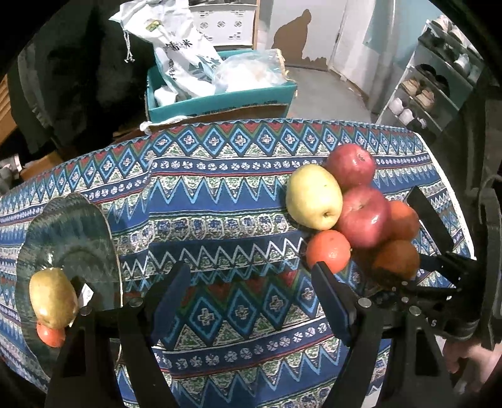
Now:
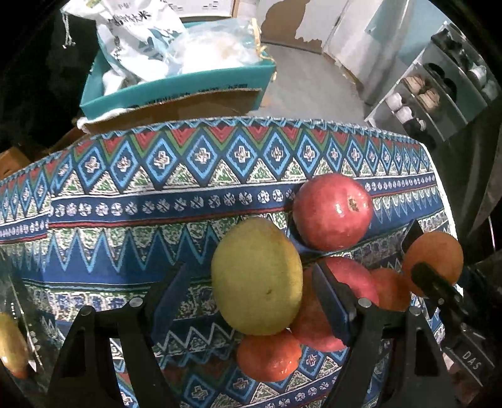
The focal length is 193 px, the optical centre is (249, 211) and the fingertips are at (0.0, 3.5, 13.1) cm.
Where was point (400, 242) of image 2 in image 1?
[405, 199]
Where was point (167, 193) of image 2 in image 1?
[247, 159]
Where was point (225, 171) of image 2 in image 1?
[281, 148]
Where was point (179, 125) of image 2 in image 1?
[247, 121]
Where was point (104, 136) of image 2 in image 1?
[193, 124]
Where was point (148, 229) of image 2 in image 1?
[237, 179]
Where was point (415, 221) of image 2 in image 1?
[416, 187]
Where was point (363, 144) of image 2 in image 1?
[366, 133]
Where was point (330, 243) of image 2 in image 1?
[352, 180]
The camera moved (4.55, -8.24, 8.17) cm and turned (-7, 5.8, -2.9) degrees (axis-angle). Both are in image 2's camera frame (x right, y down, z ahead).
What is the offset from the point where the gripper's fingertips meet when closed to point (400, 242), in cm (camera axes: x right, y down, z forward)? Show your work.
Same point in image 1: (405, 199)
Lens distortion: too large to triangulate
Depth by eye ≈ 20.4 cm
Right of the camera ≈ 20.8 cm
Down from the camera ≈ 4.2 cm
From the fingertips = (right, down, depth) − fingertips = (20.8, 4.2, 20.4) − (0.0, 3.5, 13.1) = (20.8, 0.7, 7.3) cm
Between the fingers? no
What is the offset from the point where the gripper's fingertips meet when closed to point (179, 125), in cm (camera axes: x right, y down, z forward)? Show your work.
Same point in image 1: (247, 121)
Lens distortion: too large to triangulate
Depth by eye ≈ 15.9 cm
Right of the camera ≈ -6.6 cm
Down from the camera ≈ -8.0 cm
From the fingertips = (right, down, depth) − fingertips = (-6.6, -8.0, 15.9) − (0.0, 3.5, 13.1) = (-6.6, -11.5, 2.8) cm
Between the fingers? no
